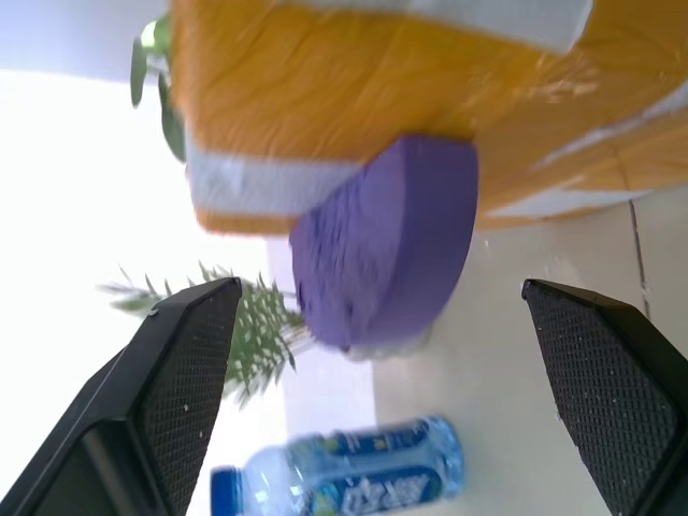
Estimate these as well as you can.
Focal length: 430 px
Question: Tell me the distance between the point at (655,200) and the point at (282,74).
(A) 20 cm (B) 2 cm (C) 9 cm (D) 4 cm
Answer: A

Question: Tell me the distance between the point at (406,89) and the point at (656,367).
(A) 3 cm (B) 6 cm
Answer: B

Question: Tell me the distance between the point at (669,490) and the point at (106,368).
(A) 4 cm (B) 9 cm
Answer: B

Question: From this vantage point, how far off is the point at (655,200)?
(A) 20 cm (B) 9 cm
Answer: A

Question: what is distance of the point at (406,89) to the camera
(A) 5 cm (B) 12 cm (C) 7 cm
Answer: C

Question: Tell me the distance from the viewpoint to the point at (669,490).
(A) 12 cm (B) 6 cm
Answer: B

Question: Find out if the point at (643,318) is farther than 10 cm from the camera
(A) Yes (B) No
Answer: B

